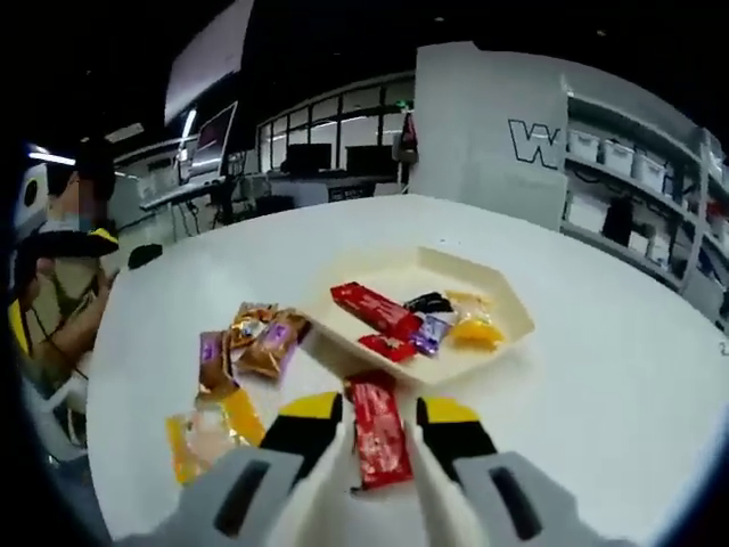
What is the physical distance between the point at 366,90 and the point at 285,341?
4.268 metres

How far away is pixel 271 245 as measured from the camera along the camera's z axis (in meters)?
0.401

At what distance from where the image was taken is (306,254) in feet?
1.203

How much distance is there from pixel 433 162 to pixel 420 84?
0.976 m

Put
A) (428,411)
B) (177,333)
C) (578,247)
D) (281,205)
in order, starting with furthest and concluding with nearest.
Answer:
(281,205)
(578,247)
(177,333)
(428,411)

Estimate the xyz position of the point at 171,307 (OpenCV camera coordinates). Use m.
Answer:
(-0.260, 0.028, 0.218)

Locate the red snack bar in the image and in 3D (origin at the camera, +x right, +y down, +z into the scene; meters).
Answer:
(378,431), at (0.001, 0.082, 0.115)

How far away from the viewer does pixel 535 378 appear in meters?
0.161

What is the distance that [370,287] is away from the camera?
27.4cm

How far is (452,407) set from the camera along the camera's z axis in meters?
0.088

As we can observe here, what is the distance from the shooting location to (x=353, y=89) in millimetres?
3059

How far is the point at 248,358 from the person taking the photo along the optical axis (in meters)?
0.157

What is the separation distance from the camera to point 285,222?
0.549m

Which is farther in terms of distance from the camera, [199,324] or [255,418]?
[199,324]

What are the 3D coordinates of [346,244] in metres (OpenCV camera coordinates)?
(-0.052, -0.071, 0.415)

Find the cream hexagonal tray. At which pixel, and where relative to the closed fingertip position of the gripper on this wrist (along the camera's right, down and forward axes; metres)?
(507,342), offset (0.103, -0.005, 0.053)

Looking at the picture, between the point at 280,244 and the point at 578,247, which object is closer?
the point at 280,244

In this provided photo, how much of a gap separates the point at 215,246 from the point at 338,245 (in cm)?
26.2

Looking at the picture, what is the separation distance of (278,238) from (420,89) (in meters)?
2.647

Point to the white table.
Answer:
[615,376]
